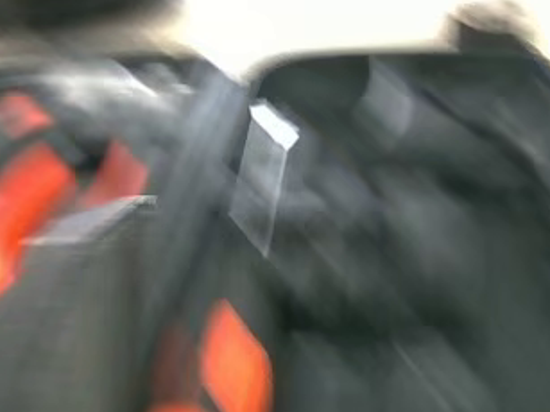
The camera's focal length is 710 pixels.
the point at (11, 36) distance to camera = 451 millimeters
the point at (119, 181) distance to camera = 258 millimeters
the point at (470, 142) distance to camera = 266 millimeters
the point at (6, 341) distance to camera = 71 millimeters
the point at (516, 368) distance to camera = 189 millimeters
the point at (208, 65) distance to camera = 330 millimeters
